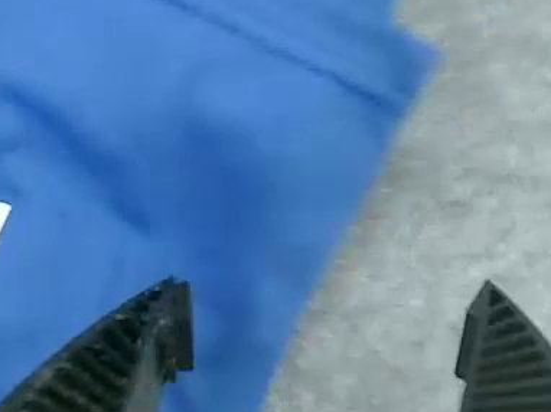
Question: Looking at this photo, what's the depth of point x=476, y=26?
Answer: approx. 10.6 in

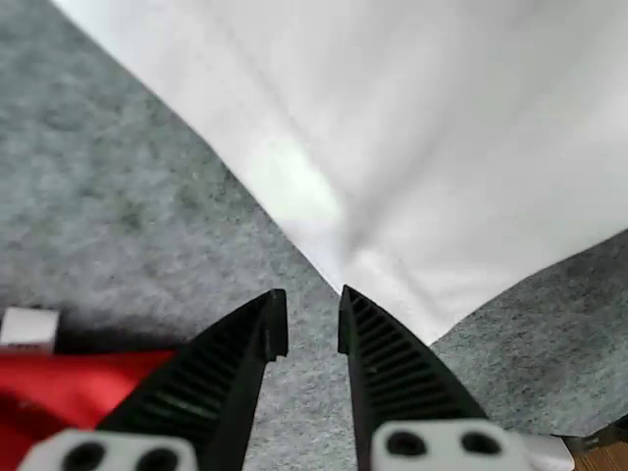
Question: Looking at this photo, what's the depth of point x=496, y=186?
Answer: approx. 5.4 in

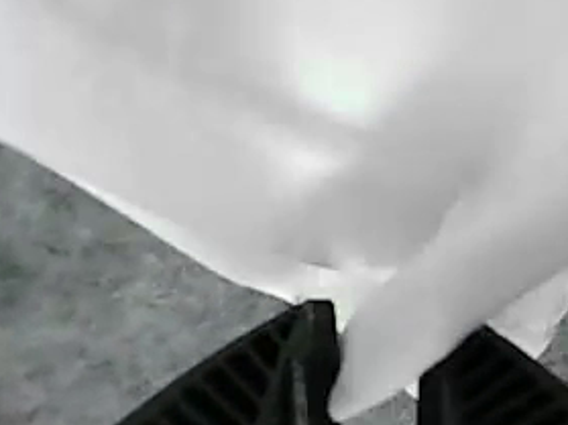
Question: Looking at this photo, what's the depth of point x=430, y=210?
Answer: approx. 5.2 in

